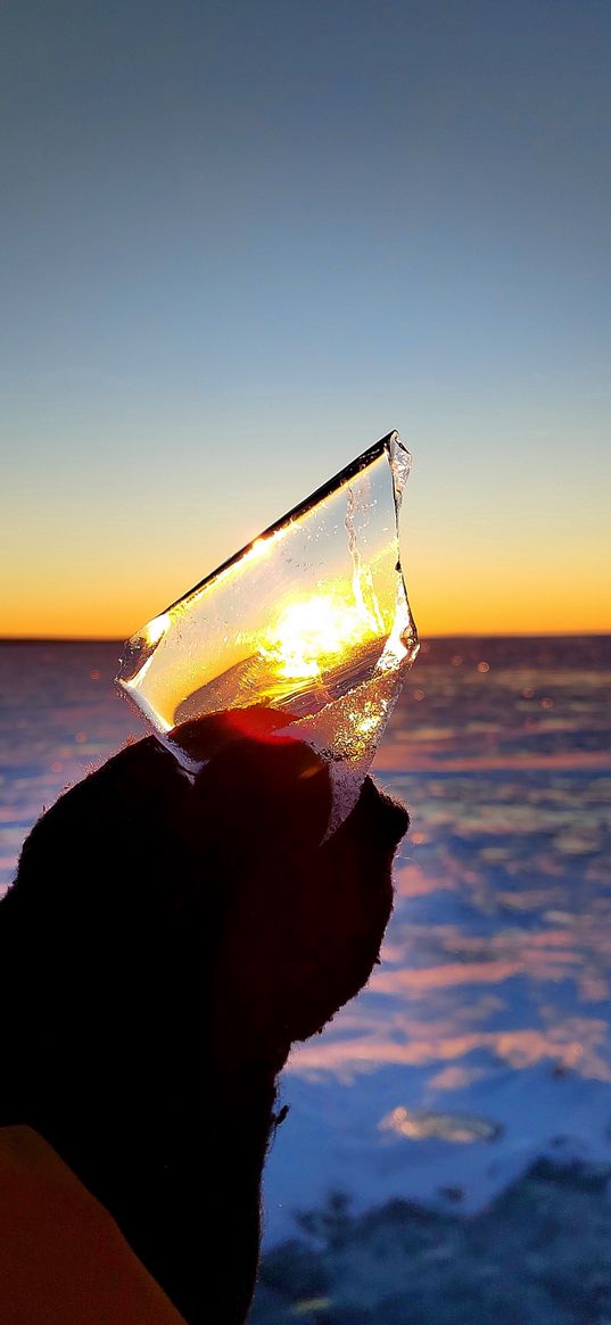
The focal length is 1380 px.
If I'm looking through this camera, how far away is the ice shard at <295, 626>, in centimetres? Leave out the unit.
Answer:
40.0
